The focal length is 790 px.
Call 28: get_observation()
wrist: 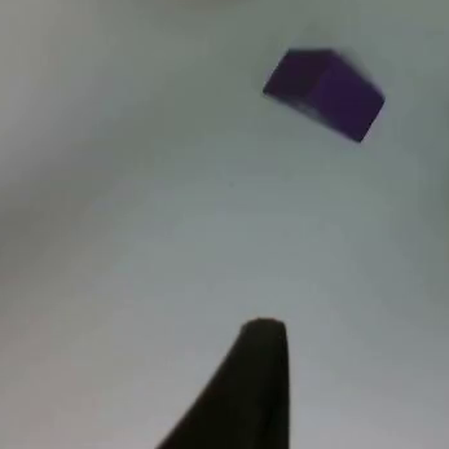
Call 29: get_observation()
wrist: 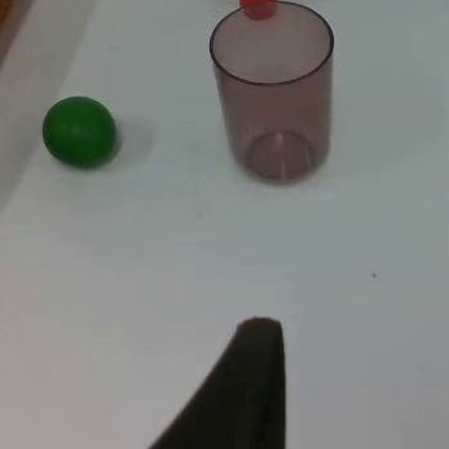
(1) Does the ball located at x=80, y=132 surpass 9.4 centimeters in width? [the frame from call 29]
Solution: no
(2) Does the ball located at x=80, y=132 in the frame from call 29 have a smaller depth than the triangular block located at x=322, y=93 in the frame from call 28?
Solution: no
